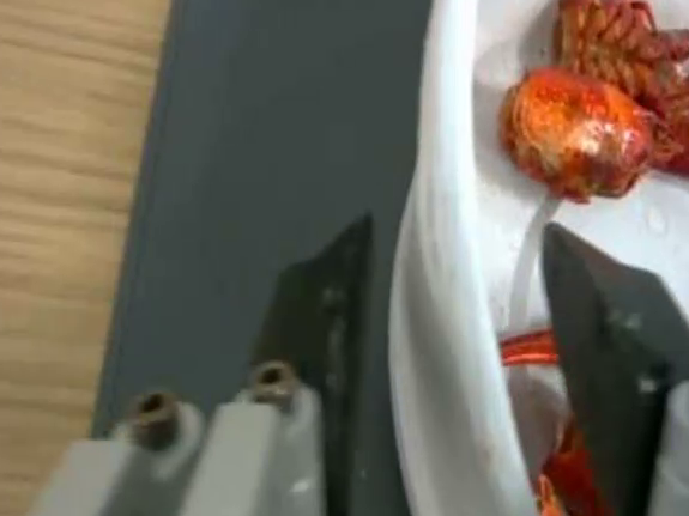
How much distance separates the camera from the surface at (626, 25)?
17.5 cm.
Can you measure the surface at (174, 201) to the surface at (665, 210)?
15.9 cm.
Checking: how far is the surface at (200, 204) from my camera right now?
17.8 cm.
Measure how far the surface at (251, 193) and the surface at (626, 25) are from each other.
12.4 cm.
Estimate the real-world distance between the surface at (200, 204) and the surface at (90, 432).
5.5 cm.
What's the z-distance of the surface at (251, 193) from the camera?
18.2 cm.
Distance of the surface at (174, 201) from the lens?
17.7 cm.
